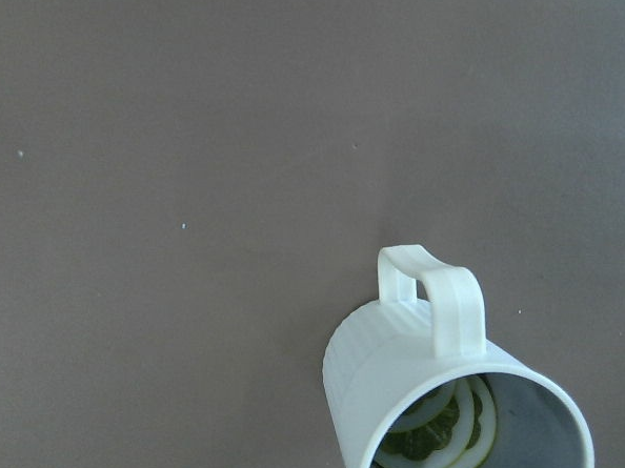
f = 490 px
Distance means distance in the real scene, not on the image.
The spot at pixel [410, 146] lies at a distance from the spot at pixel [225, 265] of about 10.7 centimetres.
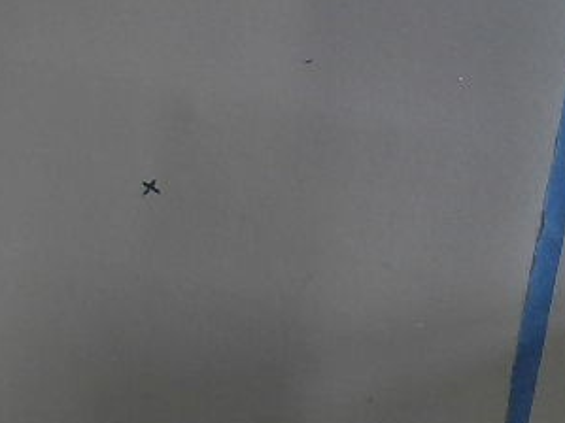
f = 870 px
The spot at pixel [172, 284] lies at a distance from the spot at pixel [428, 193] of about 11.3 centimetres.
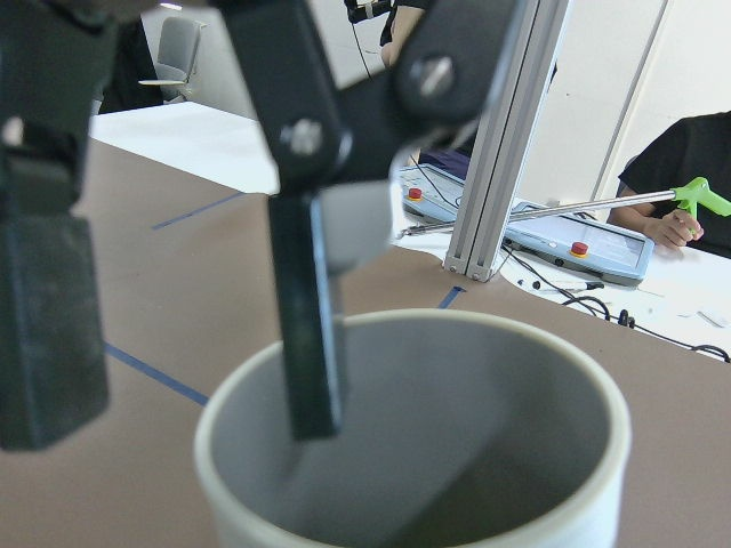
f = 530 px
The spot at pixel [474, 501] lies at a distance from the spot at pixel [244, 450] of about 7.0 centimetres.
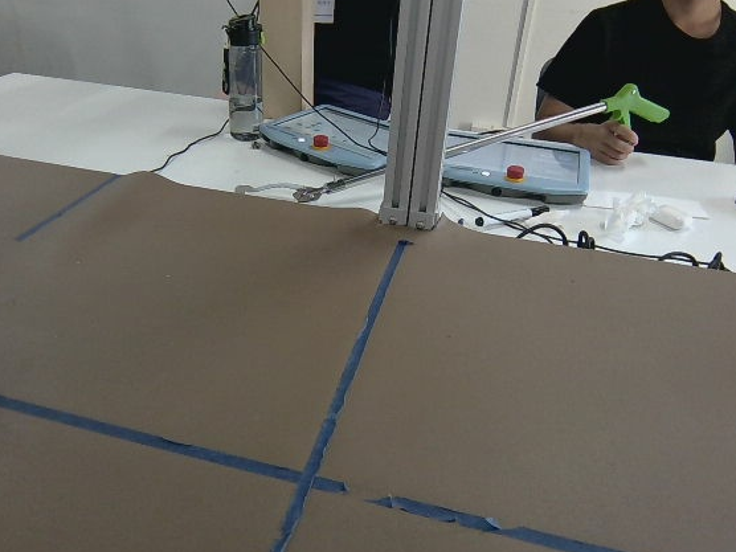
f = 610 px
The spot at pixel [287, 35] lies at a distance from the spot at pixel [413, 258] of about 79.5 centimetres.
